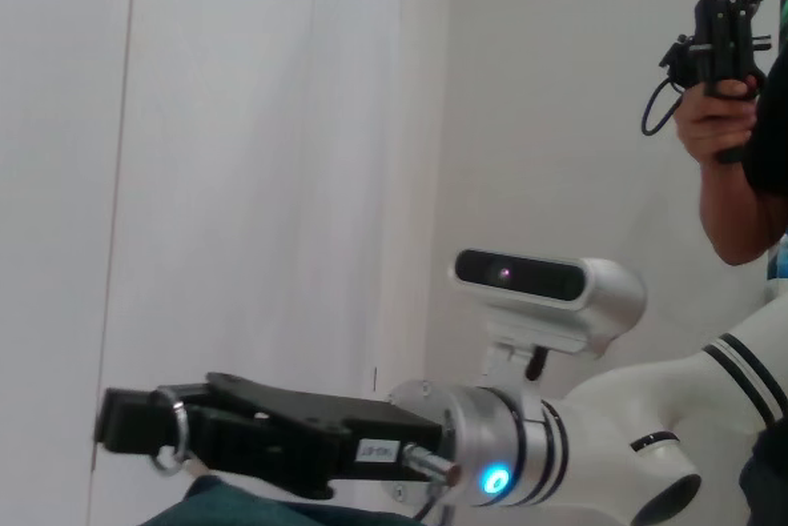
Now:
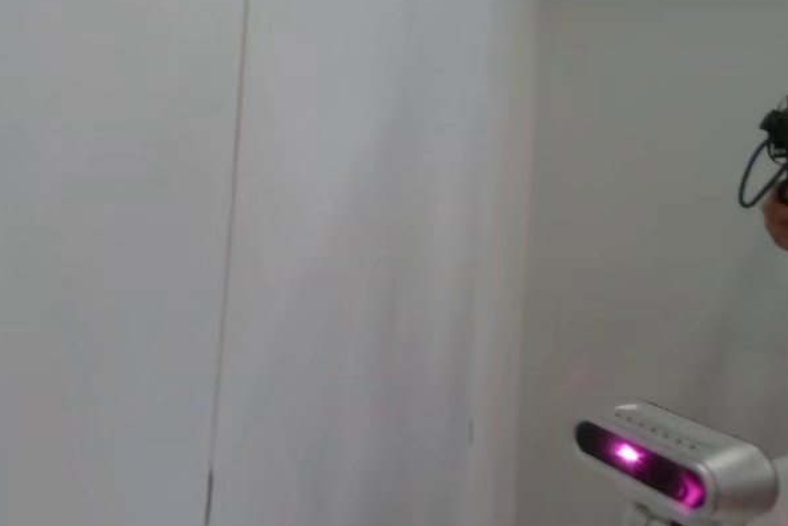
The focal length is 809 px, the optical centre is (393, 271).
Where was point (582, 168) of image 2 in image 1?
[488, 112]
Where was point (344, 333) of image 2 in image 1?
[240, 269]
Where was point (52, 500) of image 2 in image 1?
out of view
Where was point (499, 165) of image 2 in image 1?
[405, 106]
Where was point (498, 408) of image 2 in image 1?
[400, 347]
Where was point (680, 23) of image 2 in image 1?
out of view
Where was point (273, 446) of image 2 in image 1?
[164, 381]
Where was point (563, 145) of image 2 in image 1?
[470, 89]
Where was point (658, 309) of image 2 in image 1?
[555, 252]
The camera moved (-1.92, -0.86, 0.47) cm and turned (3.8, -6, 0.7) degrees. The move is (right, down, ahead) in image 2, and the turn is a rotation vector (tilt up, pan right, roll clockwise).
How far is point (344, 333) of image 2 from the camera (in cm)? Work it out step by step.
Same point in image 1: (240, 269)
Lens distortion: small
With the camera's turn undone = (240, 269) rotated by (-3.8, 6, -0.7) degrees = (326, 324)
Shift in x = 326 − 344 = -18 px
Pixels from centre = 326 − 393 = -67 px
Depth = (focal length × move right − pixels from centre × move ahead) ÷ shift = (809 × (-1.92) − (-67) × 0.47) ÷ (-18) = (-1553.28 − (-31.49)) ÷ (-18) = -1521.79 ÷ (-18) = 84.5 cm
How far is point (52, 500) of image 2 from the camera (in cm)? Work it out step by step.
Same point in image 1: out of view, so can't triangulate
Depth ≈ 50.1 cm
